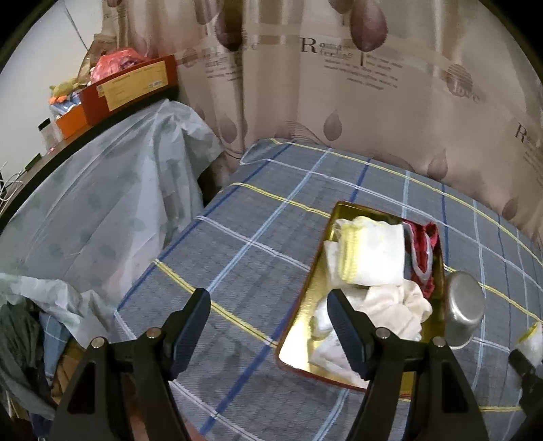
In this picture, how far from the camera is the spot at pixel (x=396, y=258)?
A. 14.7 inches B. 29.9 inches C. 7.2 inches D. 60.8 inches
C. 7.2 inches
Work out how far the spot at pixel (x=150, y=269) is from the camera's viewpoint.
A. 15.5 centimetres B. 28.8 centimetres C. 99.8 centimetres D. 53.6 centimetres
B. 28.8 centimetres
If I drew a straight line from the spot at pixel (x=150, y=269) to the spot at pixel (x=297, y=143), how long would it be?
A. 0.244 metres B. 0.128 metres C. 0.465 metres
C. 0.465 metres
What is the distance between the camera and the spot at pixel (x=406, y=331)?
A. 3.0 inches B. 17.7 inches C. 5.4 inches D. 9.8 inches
C. 5.4 inches
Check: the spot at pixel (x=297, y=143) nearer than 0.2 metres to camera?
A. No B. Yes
A. No
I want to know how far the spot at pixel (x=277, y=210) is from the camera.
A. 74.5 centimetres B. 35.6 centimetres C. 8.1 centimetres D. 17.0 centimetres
B. 35.6 centimetres
